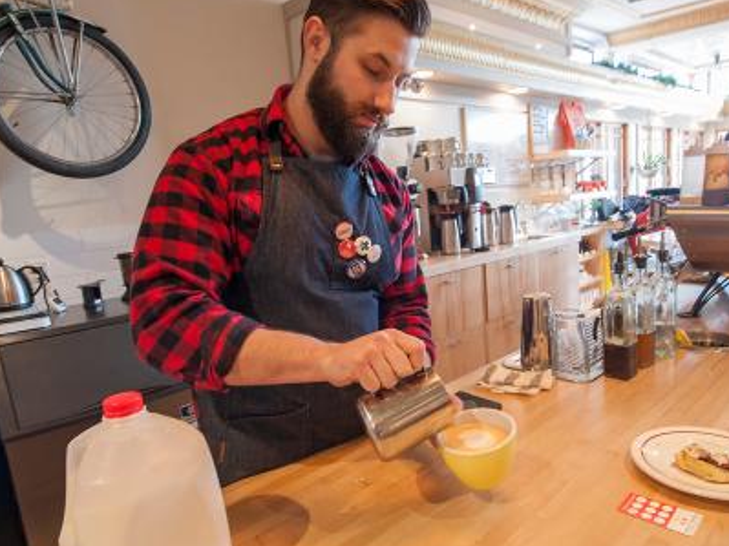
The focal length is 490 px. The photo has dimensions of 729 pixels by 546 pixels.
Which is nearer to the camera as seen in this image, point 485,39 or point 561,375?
point 561,375

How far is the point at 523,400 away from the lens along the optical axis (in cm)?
121

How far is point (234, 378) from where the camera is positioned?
0.83m

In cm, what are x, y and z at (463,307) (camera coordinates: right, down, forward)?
(70, 25, 343)

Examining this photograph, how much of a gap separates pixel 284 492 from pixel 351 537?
0.62ft

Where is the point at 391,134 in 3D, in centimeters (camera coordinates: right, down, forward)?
(21, -103, 366)

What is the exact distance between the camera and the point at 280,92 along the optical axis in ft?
3.99

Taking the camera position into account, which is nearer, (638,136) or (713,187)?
(713,187)

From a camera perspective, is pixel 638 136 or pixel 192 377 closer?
pixel 192 377

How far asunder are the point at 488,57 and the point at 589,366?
329cm

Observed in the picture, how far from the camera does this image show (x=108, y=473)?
1.91ft

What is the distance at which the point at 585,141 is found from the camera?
5.77 m

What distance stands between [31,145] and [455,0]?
362cm

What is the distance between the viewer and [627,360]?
1.26 metres

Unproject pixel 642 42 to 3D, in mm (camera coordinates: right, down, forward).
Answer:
(3577, -2952, 6278)

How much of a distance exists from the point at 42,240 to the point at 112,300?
1.42ft

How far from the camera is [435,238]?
3.73 meters

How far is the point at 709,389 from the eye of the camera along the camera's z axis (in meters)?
1.19

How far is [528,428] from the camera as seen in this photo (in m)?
1.07

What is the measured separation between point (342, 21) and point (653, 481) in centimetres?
109

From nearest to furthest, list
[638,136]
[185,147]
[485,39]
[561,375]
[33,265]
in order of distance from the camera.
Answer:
[185,147] < [561,375] < [33,265] < [485,39] < [638,136]

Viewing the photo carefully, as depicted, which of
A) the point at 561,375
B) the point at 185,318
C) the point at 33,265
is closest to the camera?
the point at 185,318

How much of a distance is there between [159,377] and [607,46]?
267 inches
